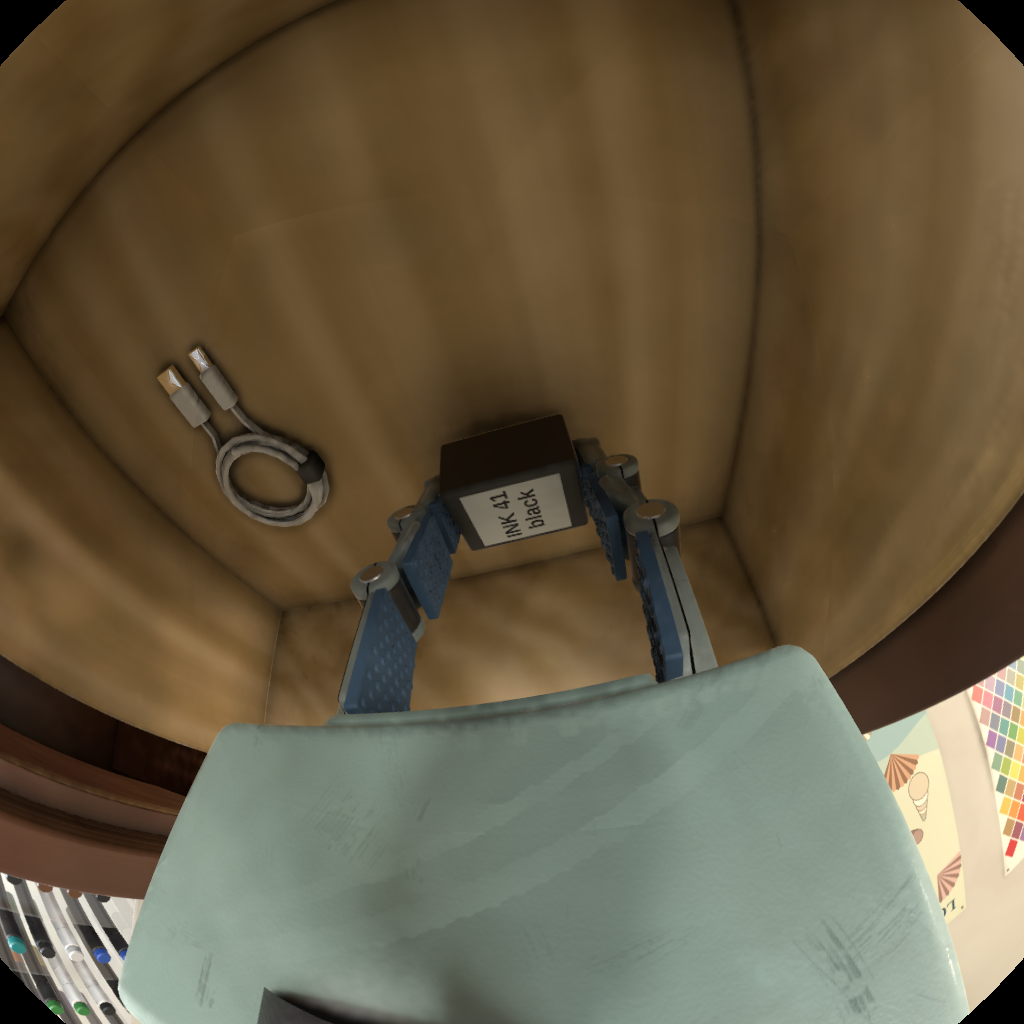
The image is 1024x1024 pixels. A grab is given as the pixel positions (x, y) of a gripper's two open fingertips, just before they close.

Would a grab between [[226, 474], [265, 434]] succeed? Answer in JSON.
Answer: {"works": false, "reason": "too_narrow"}

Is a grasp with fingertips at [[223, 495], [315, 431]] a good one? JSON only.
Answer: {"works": true}

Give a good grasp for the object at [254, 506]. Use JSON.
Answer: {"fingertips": [[213, 489], [286, 413]]}

